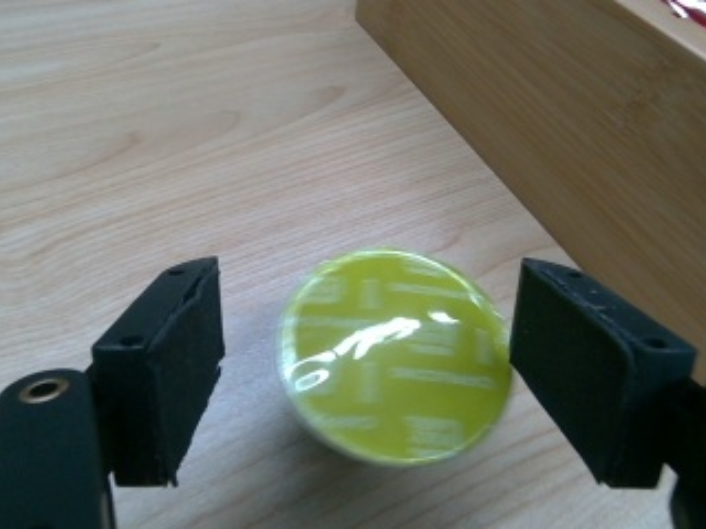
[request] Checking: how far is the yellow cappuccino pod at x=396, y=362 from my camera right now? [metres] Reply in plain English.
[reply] Seen from the camera, the yellow cappuccino pod at x=396, y=362 lies at a depth of 0.103 m.
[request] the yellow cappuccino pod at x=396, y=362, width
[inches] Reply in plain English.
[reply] From the image, the width of the yellow cappuccino pod at x=396, y=362 is estimated at 1.8 in.
